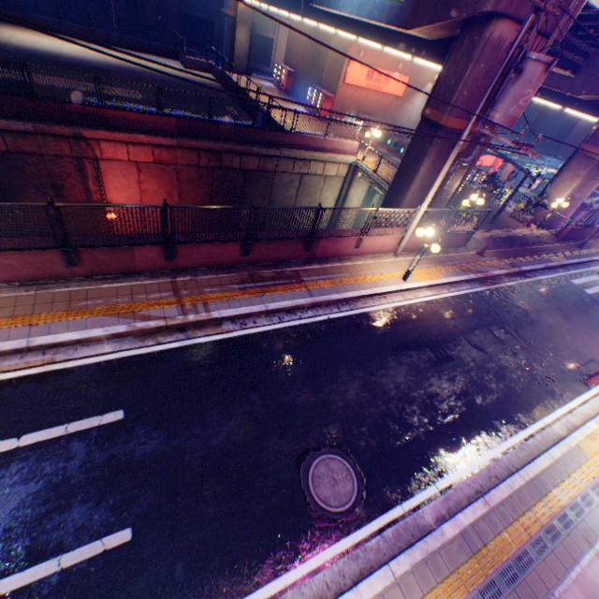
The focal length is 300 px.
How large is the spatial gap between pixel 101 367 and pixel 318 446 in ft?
16.9

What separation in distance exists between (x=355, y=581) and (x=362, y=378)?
417 centimetres

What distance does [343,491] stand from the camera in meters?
6.11

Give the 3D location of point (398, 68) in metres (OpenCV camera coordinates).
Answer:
(8.62, -20.15, 26.16)

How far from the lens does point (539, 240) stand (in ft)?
62.0

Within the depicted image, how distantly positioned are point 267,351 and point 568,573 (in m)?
7.63

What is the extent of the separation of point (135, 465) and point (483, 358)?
10318 millimetres

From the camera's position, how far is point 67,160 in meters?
14.8

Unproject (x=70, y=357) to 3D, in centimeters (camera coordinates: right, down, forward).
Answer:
(-512, 129, 670)

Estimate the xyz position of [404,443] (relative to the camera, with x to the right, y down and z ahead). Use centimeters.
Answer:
(253, 345, 719)

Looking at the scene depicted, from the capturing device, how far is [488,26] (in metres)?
9.60

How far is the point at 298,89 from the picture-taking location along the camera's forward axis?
31.1 metres

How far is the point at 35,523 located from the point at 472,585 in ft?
24.3

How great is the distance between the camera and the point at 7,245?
6.96m

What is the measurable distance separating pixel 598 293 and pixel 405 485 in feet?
56.9

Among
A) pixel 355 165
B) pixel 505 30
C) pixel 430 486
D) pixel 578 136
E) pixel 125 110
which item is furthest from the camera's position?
pixel 578 136

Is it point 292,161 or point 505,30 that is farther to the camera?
point 292,161

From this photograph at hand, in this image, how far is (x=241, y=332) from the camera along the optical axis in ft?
27.5

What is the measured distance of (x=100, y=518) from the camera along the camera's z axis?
4922 mm

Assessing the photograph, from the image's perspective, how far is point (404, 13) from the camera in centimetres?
1157

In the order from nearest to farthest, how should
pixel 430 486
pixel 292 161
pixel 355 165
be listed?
pixel 430 486 < pixel 292 161 < pixel 355 165

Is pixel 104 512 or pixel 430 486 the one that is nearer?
pixel 104 512

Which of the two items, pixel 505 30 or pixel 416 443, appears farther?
pixel 505 30
